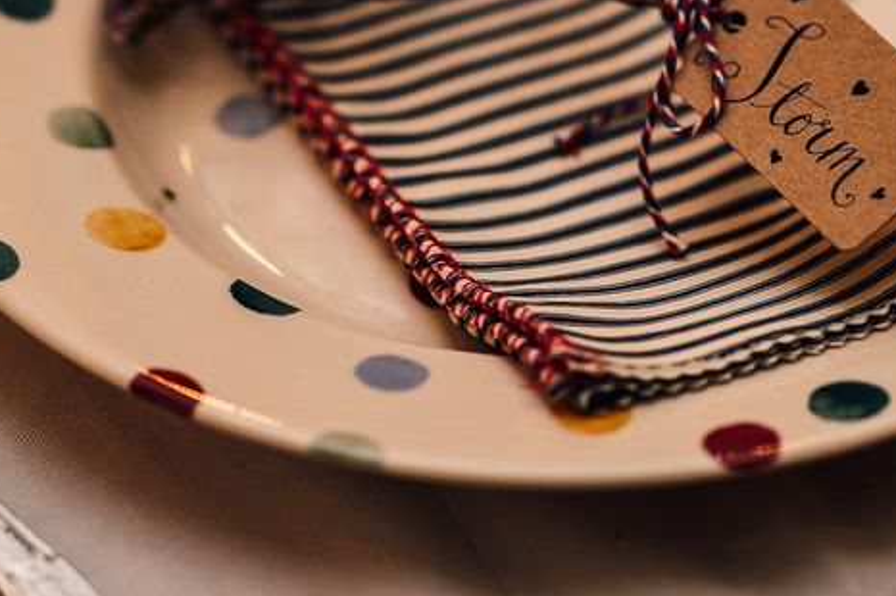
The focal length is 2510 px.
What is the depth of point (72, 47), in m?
0.52
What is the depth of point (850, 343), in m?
0.46
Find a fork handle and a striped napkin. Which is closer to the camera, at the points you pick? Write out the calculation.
Fork handle: pixel (6, 543), depth ≈ 44.5 cm
Striped napkin: pixel (552, 212), depth ≈ 50.2 cm
Comparison: 44.5 < 50.2
Closer to the camera: fork handle
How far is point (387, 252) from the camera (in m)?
0.50
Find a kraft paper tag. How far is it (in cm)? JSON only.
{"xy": [827, 108], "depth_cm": 47.6}
